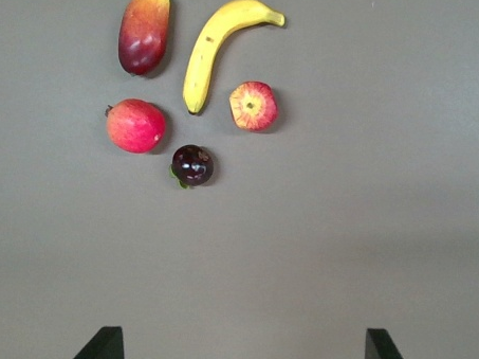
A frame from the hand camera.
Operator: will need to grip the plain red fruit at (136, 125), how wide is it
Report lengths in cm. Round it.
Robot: That'd be about 8 cm.
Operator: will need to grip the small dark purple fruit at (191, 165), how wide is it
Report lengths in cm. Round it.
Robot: That'd be about 6 cm.
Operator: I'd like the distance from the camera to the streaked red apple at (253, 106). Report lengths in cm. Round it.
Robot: That's 56 cm.
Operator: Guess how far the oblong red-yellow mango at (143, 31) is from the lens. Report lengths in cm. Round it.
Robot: I'd say 56 cm.
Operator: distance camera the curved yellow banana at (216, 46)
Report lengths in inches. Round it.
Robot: 23 in or so.
